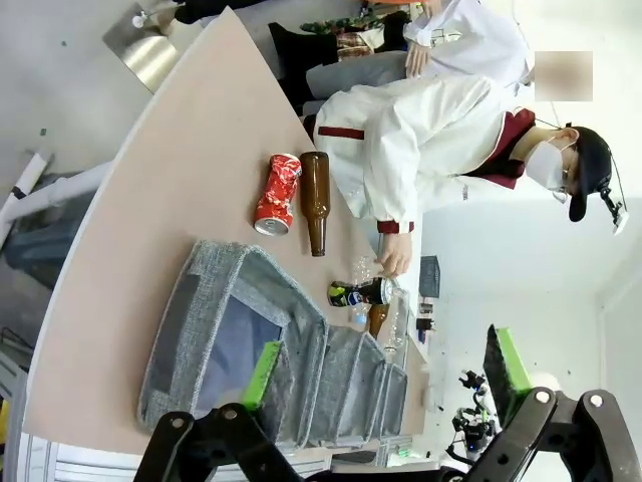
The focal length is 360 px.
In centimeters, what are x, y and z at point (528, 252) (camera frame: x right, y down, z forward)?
(189.4, 5.7, 296.6)

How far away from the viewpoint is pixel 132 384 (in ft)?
1.068

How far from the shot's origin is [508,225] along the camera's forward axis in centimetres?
272.4

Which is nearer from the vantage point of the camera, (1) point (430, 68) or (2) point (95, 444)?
(2) point (95, 444)

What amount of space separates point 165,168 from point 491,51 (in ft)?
3.896

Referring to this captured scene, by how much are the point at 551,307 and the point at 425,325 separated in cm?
207.4

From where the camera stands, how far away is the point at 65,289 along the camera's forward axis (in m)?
0.265

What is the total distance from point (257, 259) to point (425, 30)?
3.413ft

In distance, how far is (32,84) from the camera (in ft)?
2.675

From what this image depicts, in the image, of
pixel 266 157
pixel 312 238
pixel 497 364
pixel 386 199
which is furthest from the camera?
pixel 386 199

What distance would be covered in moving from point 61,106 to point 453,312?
3830 mm

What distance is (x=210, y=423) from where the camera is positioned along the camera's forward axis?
0.303ft

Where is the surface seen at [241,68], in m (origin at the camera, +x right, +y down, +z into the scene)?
(-0.122, -0.272, 0.504)

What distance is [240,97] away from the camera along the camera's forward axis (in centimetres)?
50.5

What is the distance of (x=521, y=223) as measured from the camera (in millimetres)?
2685

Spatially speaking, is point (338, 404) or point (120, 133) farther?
point (120, 133)

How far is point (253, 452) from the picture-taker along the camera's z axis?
78mm

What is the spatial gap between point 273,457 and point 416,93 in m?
0.859

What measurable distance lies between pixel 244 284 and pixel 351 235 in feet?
1.557

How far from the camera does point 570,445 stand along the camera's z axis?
7.7cm

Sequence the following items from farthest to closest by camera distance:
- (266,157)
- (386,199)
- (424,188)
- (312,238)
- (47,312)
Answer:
(424,188) > (386,199) > (312,238) > (266,157) > (47,312)

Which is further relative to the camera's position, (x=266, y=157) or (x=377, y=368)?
(x=377, y=368)

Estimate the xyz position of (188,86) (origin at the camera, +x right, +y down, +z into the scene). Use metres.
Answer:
(-0.167, -0.200, 0.406)
